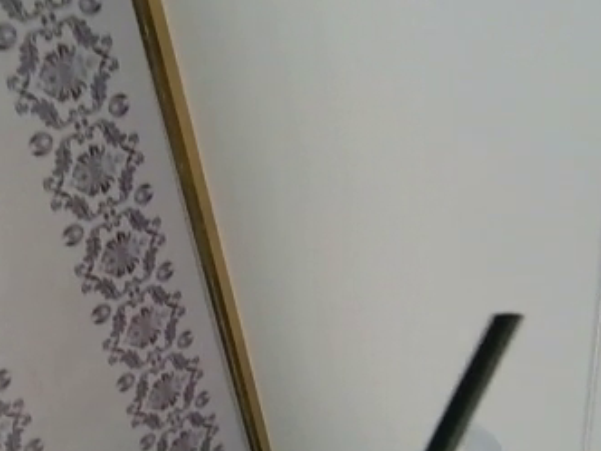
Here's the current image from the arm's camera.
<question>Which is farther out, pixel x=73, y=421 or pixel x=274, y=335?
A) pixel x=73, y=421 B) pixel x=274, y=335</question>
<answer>B</answer>
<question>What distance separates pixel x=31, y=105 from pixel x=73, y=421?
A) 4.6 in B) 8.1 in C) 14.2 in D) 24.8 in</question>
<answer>B</answer>
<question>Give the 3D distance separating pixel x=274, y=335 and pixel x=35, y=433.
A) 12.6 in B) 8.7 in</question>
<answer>B</answer>
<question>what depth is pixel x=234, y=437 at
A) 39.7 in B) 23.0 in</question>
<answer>B</answer>
